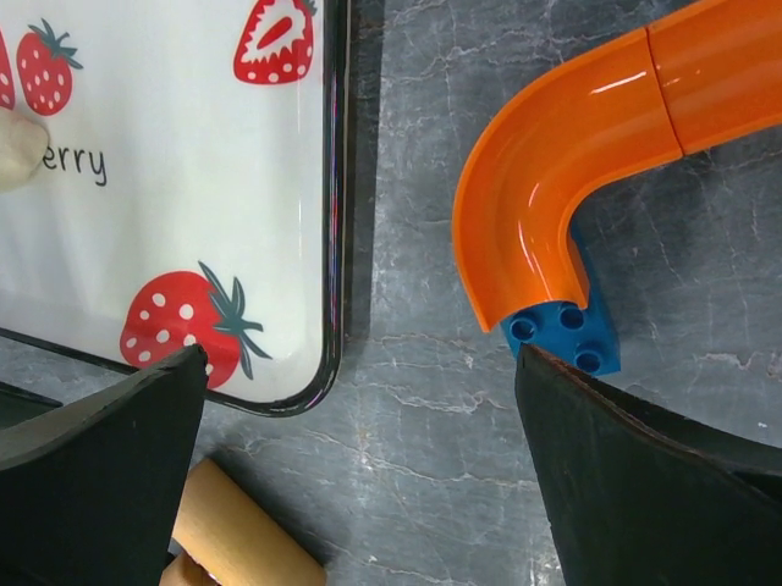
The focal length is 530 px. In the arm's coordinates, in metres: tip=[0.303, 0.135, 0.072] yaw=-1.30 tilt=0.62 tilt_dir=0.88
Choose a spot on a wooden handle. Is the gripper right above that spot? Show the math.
Wooden handle: at (227, 534)
Spot straight below the gripper: (424, 280)
Error right in the image ≈ -0.089 m
Error up in the image ≈ -0.141 m
Image right, in the arm's axes = (cos(yaw), sin(yaw)) = (cos(-1.30), sin(-1.30)) = (0.267, -0.964)
Image up, in the arm's axes = (-sin(yaw), cos(yaw)) = (0.964, 0.267)
Move = error right · image right + error up · image up = -0.089 · (0.267, -0.964) + (-0.141) · (0.964, 0.267) = (-0.160, 0.048) m
Target = tip + move = (0.303, 0.135) + (-0.160, 0.048) = (0.143, 0.183) m
Length of the move = √((-0.160)² + 0.048²) = 0.167 m
Lined up (within 0.02 m)? 0.167 ≥ 0.02, so no
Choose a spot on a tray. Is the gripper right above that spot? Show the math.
Tray: at (159, 249)
Spot straight below the gripper: (424, 280)
Error right in the image ≈ -0.127 m
Error up in the image ≈ -0.001 m
Image right, in the arm's axes = (cos(yaw), sin(yaw)) = (cos(-1.30), sin(-1.30)) = (0.267, -0.964)
Image up, in the arm's axes = (-sin(yaw), cos(yaw)) = (0.964, 0.267)
Move = error right · image right + error up · image up = -0.127 · (0.267, -0.964) + (-0.001) · (0.964, 0.267) = (-0.035, 0.122) m
Target = tip + move = (0.303, 0.135) + (-0.035, 0.122) = (0.268, 0.257) m
Length of the move = √((-0.035)² + 0.122²) = 0.127 m
Lined up (within 0.02 m)? 0.127 ≥ 0.02, so no
